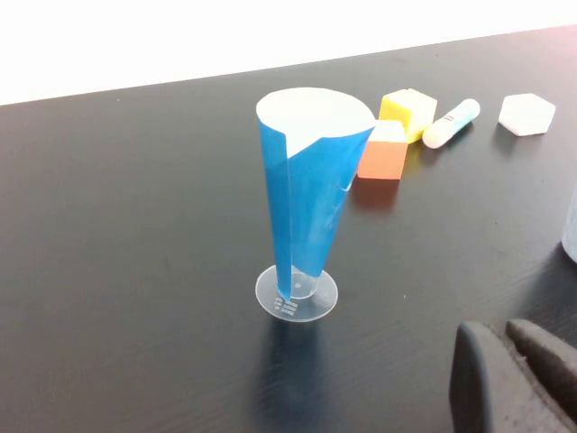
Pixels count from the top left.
Estimate depth: the point at (420,218). In cm, please. No need to be exact. Don't use digits. Forty-three centimetres.
Tell me the distance from the camera to the point at (318,56). In cm, please. No need to be exact. Don't use digits. Sixty-nine centimetres.
The point at (307,334) or the point at (237,411), farther from camera? The point at (307,334).
Estimate the camera's range to the point at (436,135). In cm, please. No need to be exact. Don't use digits. Fifty-one centimetres.
Determine the distance from the point at (237,411) to the point at (420,218). In cm, please. No need to be exact. Don't use digits. Twenty-two centimetres.
Distance from camera: which is greater, the point at (283,151) or the point at (92,14)? The point at (92,14).
